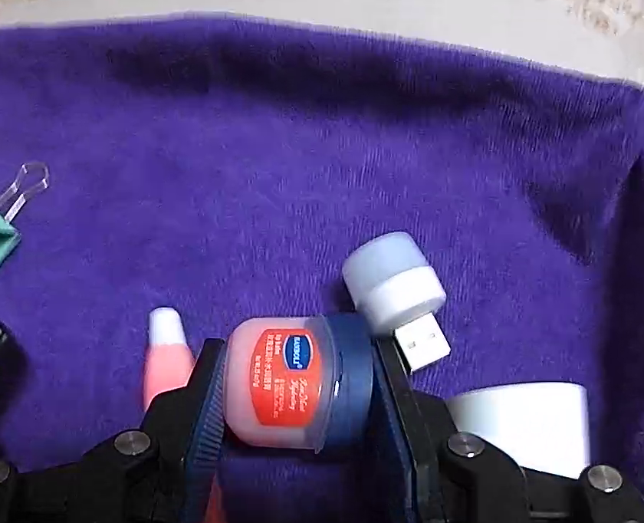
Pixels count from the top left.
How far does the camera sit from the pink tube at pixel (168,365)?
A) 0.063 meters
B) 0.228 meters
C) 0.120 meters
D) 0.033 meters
C

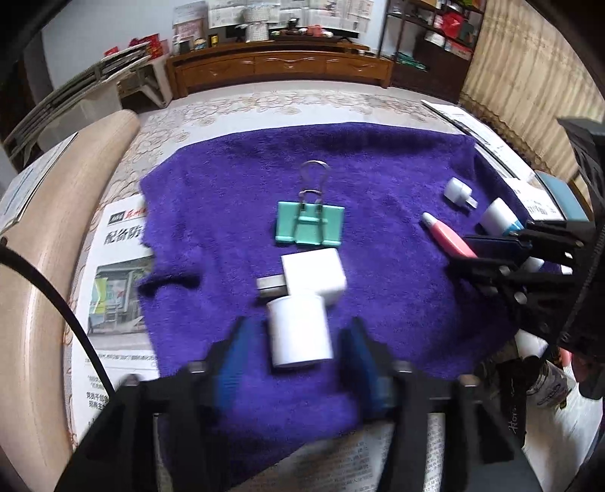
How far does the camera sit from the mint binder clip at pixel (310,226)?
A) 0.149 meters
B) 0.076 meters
A

